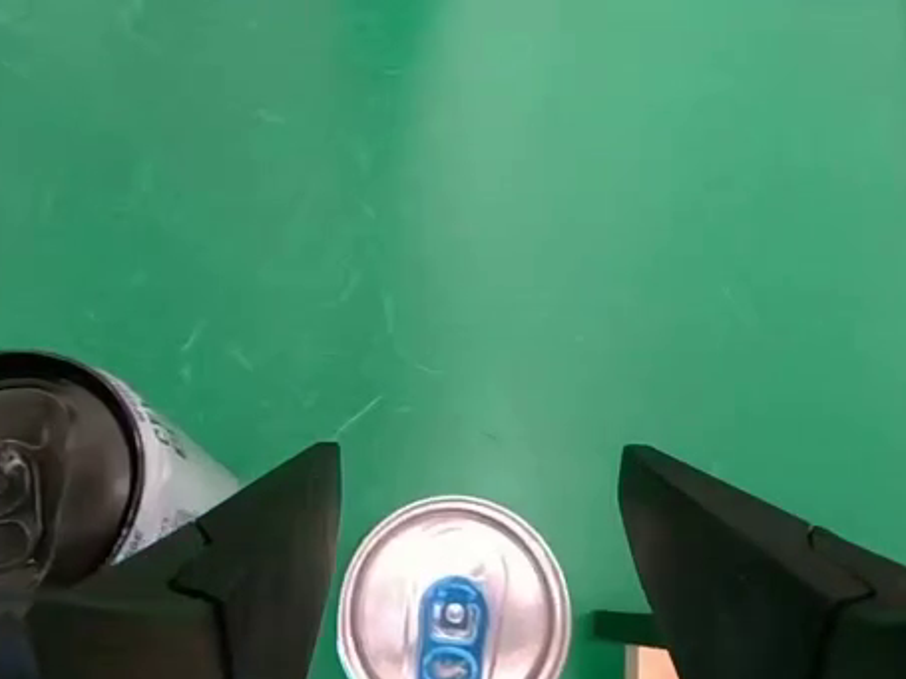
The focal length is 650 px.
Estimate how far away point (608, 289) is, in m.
0.33
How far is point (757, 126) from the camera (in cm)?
37.7
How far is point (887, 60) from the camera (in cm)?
40.7
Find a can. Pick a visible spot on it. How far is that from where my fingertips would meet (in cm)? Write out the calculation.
Where the fingertips would meet: pixel (486, 472), depth ~ 10.9 cm
Can: pixel (453, 616), depth ~ 14.1 cm
Forward = object depth - fingertip depth = 14.1 - 10.9 = 3.2 cm
Right of the fingertips ~ -0.4 cm
Down from the fingertips ~ 3.7 cm
Distance = sqrt(forward**2 + right**2 + down**2) = sqrt(3.2**2 + (-0.4)**2 + 3.7**2) = 4.9 cm
